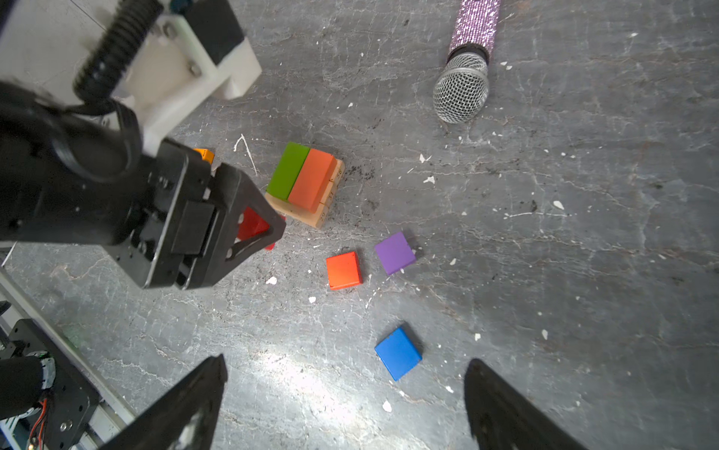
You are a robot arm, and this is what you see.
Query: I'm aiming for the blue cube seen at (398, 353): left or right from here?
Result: right
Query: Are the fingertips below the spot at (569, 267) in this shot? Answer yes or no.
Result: yes
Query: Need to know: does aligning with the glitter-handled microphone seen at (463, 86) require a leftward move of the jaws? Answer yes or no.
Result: no
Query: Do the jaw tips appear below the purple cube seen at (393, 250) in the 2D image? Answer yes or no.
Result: yes
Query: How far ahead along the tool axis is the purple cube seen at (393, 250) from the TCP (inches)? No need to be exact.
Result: 6 inches
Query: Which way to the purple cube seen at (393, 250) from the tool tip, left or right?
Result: right
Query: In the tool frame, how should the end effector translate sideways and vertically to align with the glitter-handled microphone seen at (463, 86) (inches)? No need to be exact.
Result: 4 inches right, 4 inches up
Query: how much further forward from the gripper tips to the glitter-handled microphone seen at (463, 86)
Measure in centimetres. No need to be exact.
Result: 19 centimetres
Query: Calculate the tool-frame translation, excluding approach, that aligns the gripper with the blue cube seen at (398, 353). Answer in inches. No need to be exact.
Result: 2 inches right, 4 inches down
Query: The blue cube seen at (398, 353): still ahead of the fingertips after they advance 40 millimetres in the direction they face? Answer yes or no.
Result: yes
